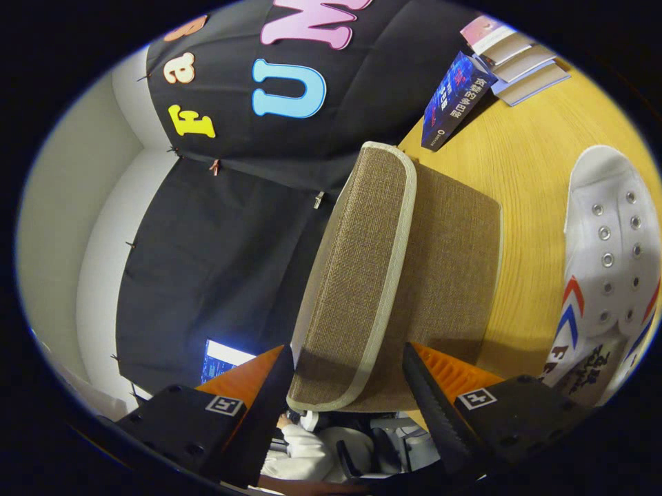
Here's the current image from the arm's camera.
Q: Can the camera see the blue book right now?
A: Yep
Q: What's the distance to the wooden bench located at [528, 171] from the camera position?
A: The depth is 16.7 cm.
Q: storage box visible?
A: Yep
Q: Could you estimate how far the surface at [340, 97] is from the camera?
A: Its depth is about 66.1 cm.
